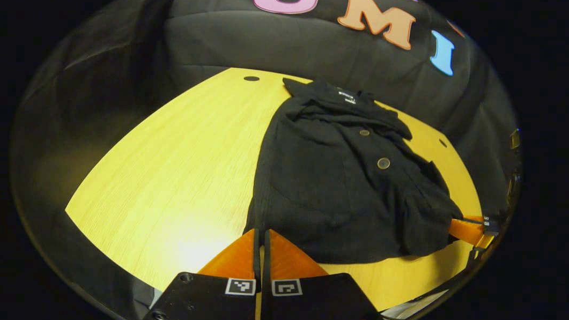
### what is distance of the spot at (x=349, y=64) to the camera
About 20.4 inches.

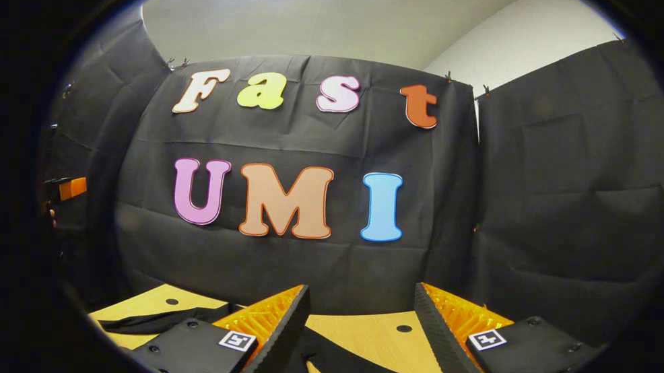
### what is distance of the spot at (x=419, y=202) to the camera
About 34.0 inches.

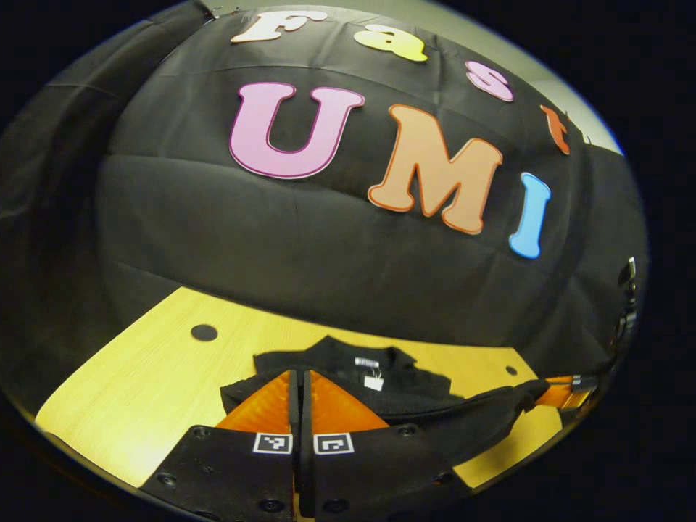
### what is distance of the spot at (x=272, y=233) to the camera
About 18.9 inches.

